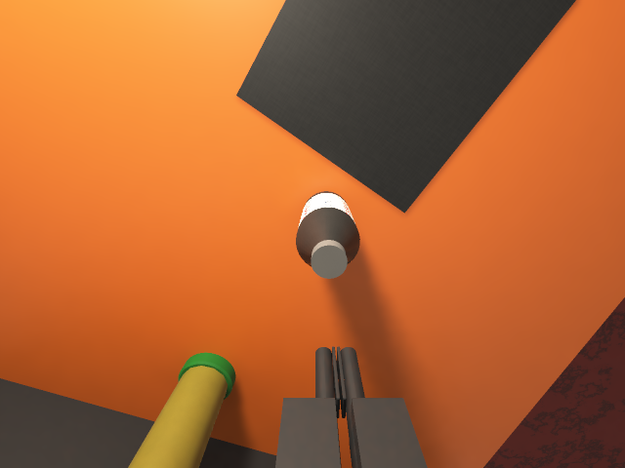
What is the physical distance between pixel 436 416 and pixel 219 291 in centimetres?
43.7

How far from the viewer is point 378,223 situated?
0.38 m

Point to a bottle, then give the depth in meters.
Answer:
(327, 232), 0.246 meters

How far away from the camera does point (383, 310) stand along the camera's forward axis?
16.76 inches

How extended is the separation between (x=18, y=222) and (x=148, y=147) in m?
0.23

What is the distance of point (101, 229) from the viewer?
1.306 feet

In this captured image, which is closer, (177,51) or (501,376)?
(177,51)

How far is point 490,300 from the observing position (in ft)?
1.36

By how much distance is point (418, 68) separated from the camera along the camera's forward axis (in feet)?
1.05

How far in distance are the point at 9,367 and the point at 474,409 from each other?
0.81 m

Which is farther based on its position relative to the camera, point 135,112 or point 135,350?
point 135,350

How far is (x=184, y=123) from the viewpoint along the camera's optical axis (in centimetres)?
35.0

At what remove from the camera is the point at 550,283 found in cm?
40.3

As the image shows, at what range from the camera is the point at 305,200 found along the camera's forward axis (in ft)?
1.23

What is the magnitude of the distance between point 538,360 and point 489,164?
0.34 m

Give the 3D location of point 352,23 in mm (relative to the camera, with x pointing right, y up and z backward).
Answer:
(44, 235, -309)

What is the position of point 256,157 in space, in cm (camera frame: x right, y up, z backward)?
(-7.3, 10.0, -36.0)

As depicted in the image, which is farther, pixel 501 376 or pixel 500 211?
pixel 501 376
